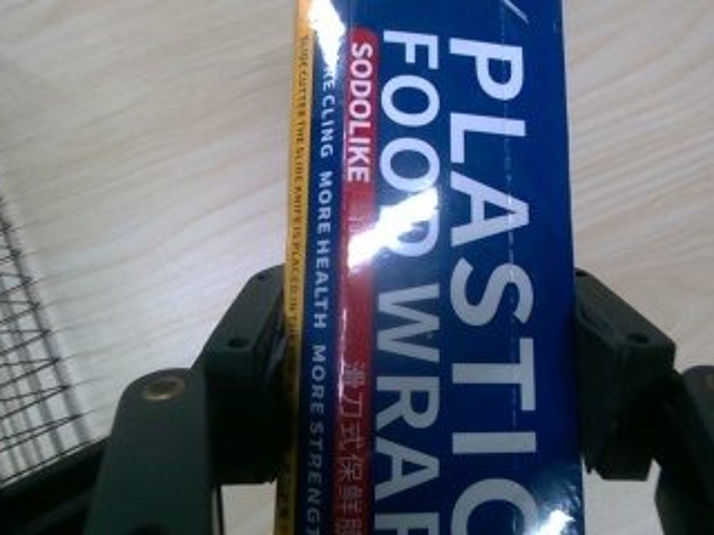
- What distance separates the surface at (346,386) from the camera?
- That's 6.7 cm.
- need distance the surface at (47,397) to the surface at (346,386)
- Approximately 20.7 cm.
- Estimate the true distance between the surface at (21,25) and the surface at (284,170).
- 14.2 cm
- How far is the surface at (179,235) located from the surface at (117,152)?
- Straight line: 4.9 cm.
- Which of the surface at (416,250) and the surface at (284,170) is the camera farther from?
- The more distant is the surface at (284,170).
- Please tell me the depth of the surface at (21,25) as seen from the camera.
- 23.1 cm, roughly.
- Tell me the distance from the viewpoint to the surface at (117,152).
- Depth: 22.7 cm.
